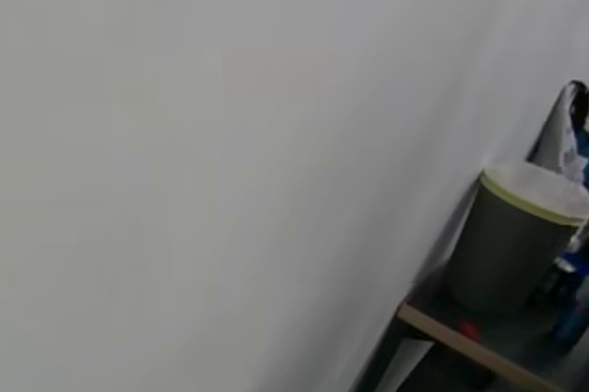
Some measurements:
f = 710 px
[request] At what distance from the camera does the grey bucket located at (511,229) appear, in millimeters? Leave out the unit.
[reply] 1278
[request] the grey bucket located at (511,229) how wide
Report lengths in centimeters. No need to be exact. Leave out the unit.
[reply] 18
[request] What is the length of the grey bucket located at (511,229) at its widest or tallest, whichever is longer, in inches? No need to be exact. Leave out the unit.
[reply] 11
